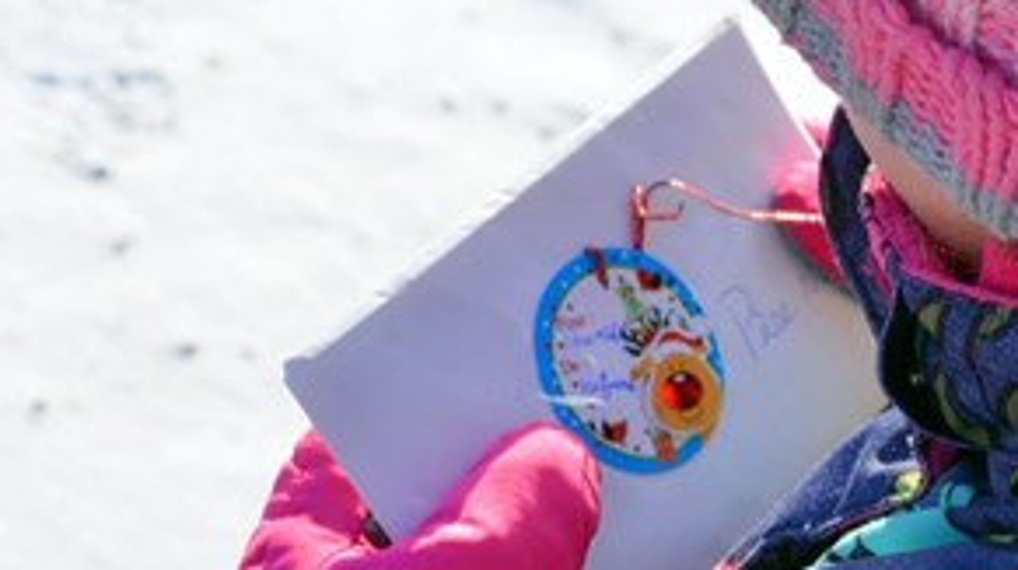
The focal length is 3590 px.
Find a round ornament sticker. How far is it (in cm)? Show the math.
Pixel: (627, 358)
Edges: (582, 257), (676, 463)
Size in the image = √((676 - 582)² + (463 - 257)²) = 226 px
Actual size ≈ 5.5 cm
Distance = focal length × actual size / size in the image = 3590 × 5.5 / 226 = 87.4 cm
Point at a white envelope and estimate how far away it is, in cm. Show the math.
Pixel: (617, 368)
Edges: (407, 529), (806, 138)
Size in the image = √((806 - 407)² + (529 - 138)²) = 559 px
Actual size ≈ 13.6 cm
Distance = focal length × actual size / size in the image = 3590 × 13.6 / 559 = 87.3 cm
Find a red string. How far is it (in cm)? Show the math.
Pixel: (704, 201)
Edges: (631, 204), (820, 218)
Size in the image = √((820 - 631)² + (218 - 204)²) = 190 px
Actual size ≈ 4.6 cm
Distance = focal length × actual size / size in the image = 3590 × 4.6 / 190 = 86.9 cm
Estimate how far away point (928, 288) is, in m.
0.712
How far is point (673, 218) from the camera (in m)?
0.882
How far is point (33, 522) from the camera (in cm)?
103.9
